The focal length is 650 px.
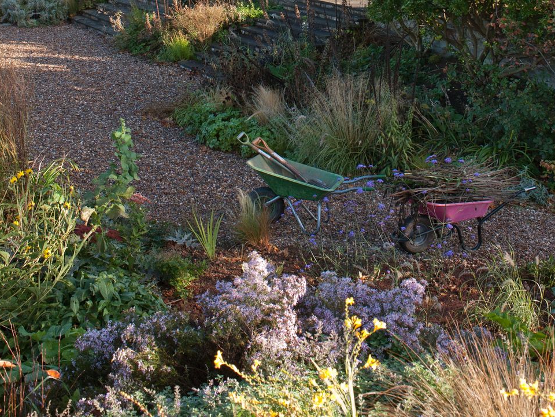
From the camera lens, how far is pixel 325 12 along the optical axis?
9.56 meters

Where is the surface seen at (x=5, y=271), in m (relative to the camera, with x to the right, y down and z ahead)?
(-1.42, 0.33, 3.44)

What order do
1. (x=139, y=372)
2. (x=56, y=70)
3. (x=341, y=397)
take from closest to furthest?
(x=341, y=397) < (x=139, y=372) < (x=56, y=70)

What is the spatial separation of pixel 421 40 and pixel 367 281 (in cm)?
491

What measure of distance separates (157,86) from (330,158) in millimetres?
3679

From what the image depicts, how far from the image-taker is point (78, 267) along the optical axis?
3770 millimetres

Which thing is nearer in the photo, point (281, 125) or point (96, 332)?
point (96, 332)

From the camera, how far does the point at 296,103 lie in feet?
24.3

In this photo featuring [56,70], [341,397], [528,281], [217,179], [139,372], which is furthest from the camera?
[56,70]

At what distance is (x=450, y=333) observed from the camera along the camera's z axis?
357 centimetres

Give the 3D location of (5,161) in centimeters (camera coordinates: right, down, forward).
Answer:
(-177, -31, 430)

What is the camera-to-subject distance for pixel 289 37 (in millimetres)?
8609

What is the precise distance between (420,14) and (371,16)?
63 centimetres

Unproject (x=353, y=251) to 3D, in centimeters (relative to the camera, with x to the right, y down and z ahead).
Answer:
(54, 30, 464)

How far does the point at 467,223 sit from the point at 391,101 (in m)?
1.53

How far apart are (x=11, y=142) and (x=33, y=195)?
0.64 meters

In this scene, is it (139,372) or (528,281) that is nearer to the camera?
(139,372)

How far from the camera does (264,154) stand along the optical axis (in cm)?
488

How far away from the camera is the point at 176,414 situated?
247 cm

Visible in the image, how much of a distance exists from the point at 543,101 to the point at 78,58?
720cm

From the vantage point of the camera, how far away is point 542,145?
6.04 metres

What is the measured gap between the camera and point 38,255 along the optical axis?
3.51 m

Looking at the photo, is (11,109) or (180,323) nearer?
(180,323)
